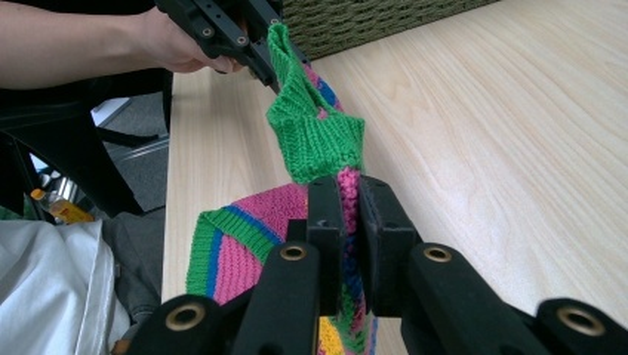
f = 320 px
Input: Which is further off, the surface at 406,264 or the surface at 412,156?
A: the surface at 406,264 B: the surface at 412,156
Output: B
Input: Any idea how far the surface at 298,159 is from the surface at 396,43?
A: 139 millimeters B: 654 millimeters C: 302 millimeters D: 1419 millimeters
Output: C
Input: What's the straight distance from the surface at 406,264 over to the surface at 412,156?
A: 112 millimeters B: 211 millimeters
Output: B
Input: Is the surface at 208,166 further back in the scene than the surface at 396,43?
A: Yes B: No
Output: B
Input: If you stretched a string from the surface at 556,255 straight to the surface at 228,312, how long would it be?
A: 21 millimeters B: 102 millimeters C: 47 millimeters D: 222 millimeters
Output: D
